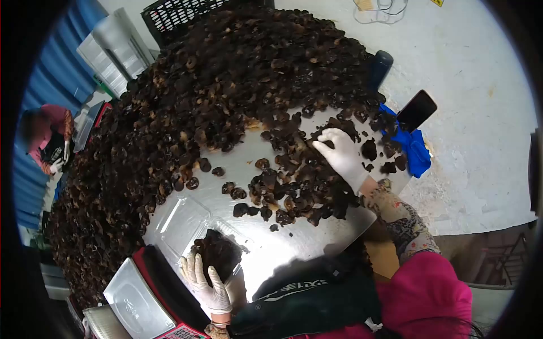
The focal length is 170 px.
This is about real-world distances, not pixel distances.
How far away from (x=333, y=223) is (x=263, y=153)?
0.26 m

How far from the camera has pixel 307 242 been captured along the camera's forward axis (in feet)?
1.28

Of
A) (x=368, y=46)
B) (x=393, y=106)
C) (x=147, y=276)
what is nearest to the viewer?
(x=147, y=276)

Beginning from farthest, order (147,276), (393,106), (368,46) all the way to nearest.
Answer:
(393,106) → (368,46) → (147,276)

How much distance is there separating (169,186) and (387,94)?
78.2cm

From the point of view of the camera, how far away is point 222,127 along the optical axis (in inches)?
18.96

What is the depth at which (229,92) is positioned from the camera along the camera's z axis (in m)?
0.47

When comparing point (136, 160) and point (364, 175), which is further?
point (136, 160)

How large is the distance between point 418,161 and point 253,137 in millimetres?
526

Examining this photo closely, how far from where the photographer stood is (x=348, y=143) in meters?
0.34

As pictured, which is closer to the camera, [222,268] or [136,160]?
[222,268]

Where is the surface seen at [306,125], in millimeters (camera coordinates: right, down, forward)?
(86, -136, 486)

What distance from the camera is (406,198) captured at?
67.3 cm

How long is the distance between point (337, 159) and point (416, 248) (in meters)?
0.24

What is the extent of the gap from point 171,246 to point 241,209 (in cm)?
24.6

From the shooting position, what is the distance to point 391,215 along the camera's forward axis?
28.0cm

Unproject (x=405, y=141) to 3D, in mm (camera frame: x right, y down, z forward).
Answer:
(416, -99, 441)

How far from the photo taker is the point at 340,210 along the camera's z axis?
399mm

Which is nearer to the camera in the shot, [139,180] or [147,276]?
[147,276]

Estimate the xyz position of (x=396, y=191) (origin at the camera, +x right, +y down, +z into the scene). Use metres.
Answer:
(0.360, 0.058, 0.432)

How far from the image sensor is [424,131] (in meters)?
0.41

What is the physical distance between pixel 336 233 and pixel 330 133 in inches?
9.52

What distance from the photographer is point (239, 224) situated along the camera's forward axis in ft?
1.36
